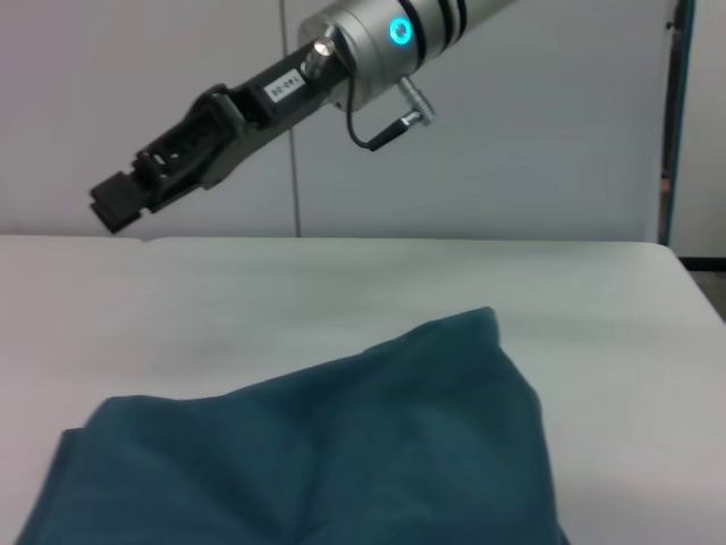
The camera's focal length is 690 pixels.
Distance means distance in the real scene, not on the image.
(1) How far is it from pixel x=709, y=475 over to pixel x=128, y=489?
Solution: 291 mm
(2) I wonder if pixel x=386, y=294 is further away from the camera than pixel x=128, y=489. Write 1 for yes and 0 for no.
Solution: 1
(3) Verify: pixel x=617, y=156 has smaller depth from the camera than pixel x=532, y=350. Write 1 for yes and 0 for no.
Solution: 0
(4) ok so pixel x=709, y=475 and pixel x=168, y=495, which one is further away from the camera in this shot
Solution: Pixel x=709, y=475
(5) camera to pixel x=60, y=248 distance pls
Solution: 849 mm
